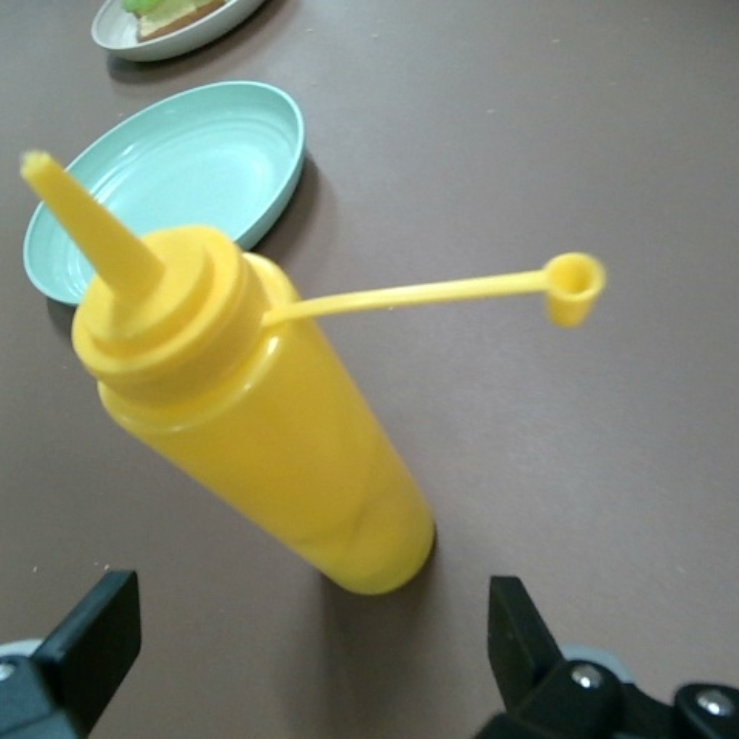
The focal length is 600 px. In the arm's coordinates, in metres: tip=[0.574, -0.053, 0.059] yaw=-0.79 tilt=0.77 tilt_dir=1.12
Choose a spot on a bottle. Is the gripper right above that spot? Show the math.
Bottle: pixel (251, 404)
Where the gripper would land: (382, 630)
Error right in the picture ≈ 0.013 m (measured parallel to the ground, though from here the point appears left of the landing spot)
Error up in the picture ≈ 0.017 m
Picture right, in the arm's axes = (cos(yaw), sin(yaw)) = (cos(-0.79), sin(-0.79)) = (0.704, -0.710)
Picture up, in the arm's axes = (-sin(yaw), cos(yaw)) = (0.710, 0.704)
Move = error right · picture right + error up · picture up = 0.013 · (0.704, -0.710) + 0.017 · (0.710, 0.704) = (0.021, 0.003) m
New position = tip + move = (0.574, -0.053) + (0.021, 0.003) = (0.595, -0.050) m
Distance to move = √(0.021² + 0.003²) = 0.021 m
Lined up (within 0.02 m)? 0.021 ≥ 0.02, so no
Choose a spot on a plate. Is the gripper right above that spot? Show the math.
Plate: pixel (213, 154)
Where the gripper would land: (382, 630)
Error right in the picture ≈ -0.108 m
Error up in the picture ≈ 0.313 m
Picture right, in the arm's axes = (cos(yaw), sin(yaw)) = (cos(-0.79), sin(-0.79)) = (0.704, -0.710)
Picture up, in the arm's axes = (-sin(yaw), cos(yaw)) = (0.710, 0.704)
Move = error right · picture right + error up · picture up = -0.108 · (0.704, -0.710) + 0.313 · (0.710, 0.704) = (0.146, 0.297) m
New position = tip + move = (0.574, -0.053) + (0.146, 0.297) = (0.720, 0.244) m
Distance to move = √(0.146² + 0.297²) = 0.331 m
Lined up (within 0.02 m)? 0.331 ≥ 0.02, so no
